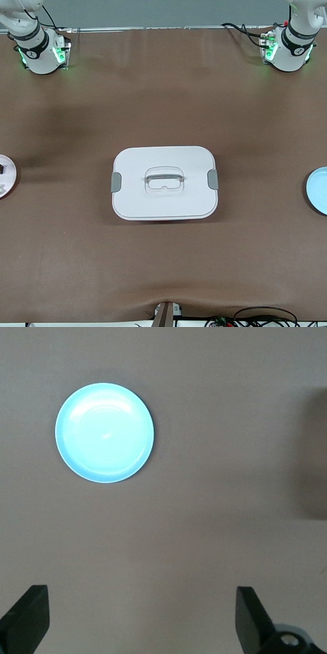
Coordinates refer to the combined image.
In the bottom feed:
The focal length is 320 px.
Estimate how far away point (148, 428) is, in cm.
59.8
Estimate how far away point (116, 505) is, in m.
0.64
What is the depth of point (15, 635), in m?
0.12
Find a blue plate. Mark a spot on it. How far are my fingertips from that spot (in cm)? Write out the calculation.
Where the fingertips would meet: pixel (141, 604), depth ≈ 16.4 cm
Blue plate: pixel (105, 433), depth ≈ 60.8 cm
Ahead = object depth − fingertip depth = 60.8 − 16.4 = 44.4 cm
Right of the fingertips ≈ -9.7 cm
Down from the fingertips ≈ -15.9 cm
Straight-line distance = √(ahead² + right² + down²) = √(44.4² + (-9.7)² + (-15.9)²) = 48.1 cm
